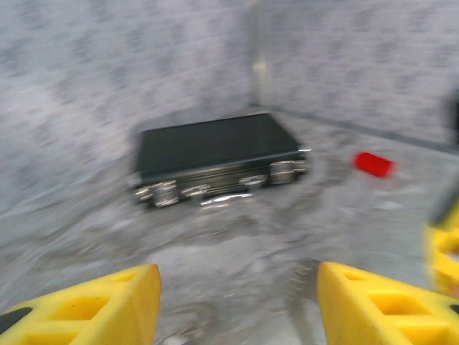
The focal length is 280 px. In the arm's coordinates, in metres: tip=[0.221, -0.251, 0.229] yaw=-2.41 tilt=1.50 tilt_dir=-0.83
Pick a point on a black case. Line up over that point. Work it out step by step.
Black case: at (226, 156)
Spot straight below the gripper: below the picture
Gap right in the picture ≈ -0.025 m
Gap up in the picture ≈ 0.357 m
Picture right, in the arm's axes = (cos(yaw), sin(yaw)) = (cos(-2.41), sin(-2.41)) = (-0.744, -0.668)
Picture up, in the arm's axes = (-sin(yaw), cos(yaw)) = (0.668, -0.744)
Move = gap right · picture right + gap up · picture up = -0.025 · (-0.744, -0.668) + 0.357 · (0.668, -0.744) = (0.257, -0.249) m
Goal = tip + move = (0.221, -0.251) + (0.257, -0.249) = (0.478, -0.500) m
Length of the move = √(0.257² + (-0.249)²) = 0.358 m
Lined up already (within 0.02 m)? 0.358 ≥ 0.02, so no
